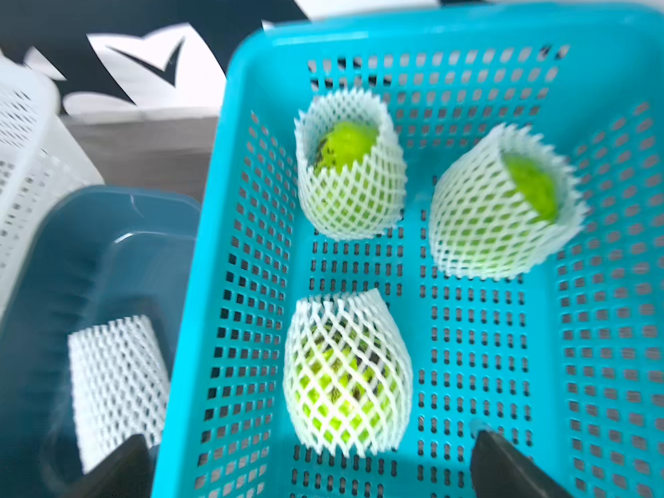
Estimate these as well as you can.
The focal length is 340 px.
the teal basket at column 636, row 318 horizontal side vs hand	Right
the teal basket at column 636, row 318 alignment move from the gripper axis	0.173 m to the right, 0.023 m down
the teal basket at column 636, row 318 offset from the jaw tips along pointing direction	0.089 m
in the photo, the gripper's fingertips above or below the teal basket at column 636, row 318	Below
